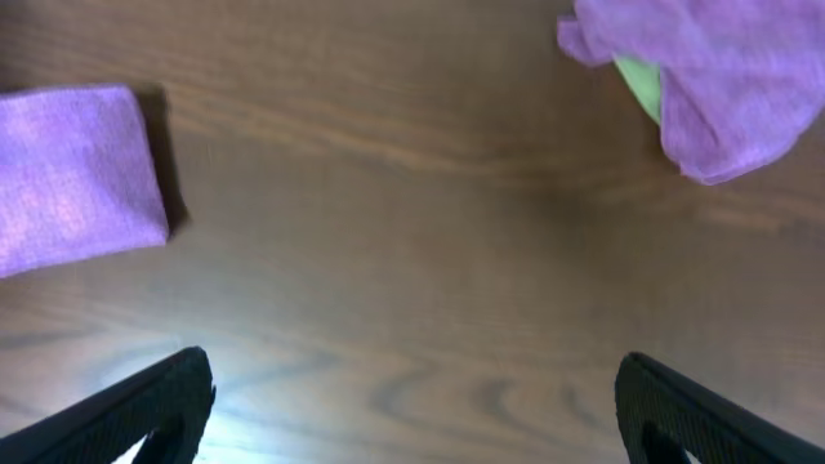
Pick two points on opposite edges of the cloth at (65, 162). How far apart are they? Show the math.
Physical size ~ 13.0 cm
Opposite edges: (51, 90), (85, 258)
Size in pixels = sqrt((85 - 51)**2 + (258 - 90)**2) = 171 px
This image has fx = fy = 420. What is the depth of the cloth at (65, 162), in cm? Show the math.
Distance from the camera = focal length * physical size / size in pixels = 420 * 13.0 / 171 = 31.9 cm
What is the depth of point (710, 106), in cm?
41.2
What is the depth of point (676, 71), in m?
0.414
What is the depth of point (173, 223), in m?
0.361
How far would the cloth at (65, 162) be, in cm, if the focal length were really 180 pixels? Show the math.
Distance from the camera = focal length * physical size / size in pixels = 180 * 13.0 / 171 = 13.7 cm
